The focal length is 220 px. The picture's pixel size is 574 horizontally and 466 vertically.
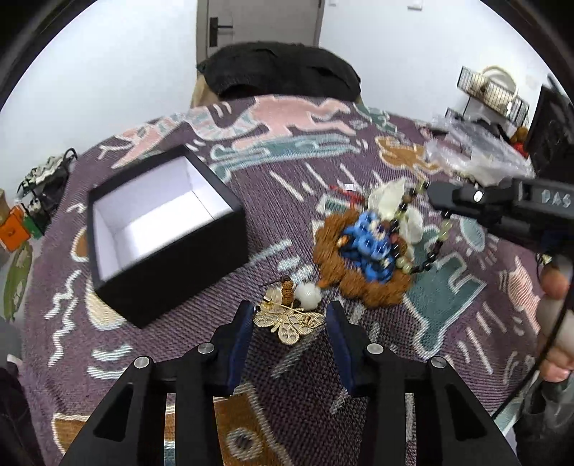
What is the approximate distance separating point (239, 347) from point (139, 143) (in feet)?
1.223

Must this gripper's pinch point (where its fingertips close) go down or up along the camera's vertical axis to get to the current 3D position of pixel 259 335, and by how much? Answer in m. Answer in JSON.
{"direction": "down", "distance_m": 0.022}

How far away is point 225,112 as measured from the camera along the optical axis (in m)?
0.324

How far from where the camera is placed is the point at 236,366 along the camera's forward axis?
7.5cm

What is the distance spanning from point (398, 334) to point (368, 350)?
0.095m

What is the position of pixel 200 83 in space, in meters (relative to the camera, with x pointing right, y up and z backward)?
(-0.236, 0.442, -0.429)

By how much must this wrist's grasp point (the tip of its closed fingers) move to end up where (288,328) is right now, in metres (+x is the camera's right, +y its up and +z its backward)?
(0.000, -0.017, -0.008)

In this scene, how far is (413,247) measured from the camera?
19.7cm

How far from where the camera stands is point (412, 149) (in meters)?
0.354

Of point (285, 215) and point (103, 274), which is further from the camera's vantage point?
point (285, 215)

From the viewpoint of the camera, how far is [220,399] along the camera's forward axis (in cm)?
10.8

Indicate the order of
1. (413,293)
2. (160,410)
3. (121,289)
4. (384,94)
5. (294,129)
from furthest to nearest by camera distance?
(384,94) → (294,129) → (413,293) → (121,289) → (160,410)

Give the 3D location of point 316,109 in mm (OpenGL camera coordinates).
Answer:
(54, 275, -369)

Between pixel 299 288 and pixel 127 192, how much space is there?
0.573ft

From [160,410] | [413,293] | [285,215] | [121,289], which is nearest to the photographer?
[160,410]

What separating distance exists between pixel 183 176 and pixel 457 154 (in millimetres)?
468

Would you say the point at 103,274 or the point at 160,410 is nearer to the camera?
the point at 160,410

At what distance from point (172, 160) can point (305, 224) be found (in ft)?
0.459

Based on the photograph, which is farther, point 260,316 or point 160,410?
point 260,316

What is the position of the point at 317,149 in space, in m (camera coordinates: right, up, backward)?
(0.041, 0.143, -0.293)

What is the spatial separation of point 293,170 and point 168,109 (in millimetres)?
1339

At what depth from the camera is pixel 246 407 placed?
107 millimetres

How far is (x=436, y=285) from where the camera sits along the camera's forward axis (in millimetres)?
173

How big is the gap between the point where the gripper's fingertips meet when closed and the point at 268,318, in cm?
2.0

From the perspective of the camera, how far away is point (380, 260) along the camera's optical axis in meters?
0.151

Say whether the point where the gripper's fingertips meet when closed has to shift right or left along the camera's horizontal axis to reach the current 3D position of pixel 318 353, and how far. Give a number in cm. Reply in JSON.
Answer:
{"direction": "right", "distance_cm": 2.0}

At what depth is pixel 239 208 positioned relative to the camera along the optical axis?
4.91 inches
